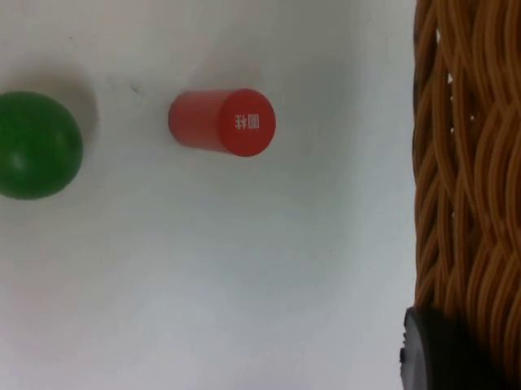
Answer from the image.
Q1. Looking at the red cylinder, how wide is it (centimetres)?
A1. 3 cm.

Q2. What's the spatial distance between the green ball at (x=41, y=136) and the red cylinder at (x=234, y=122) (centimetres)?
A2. 8 cm.

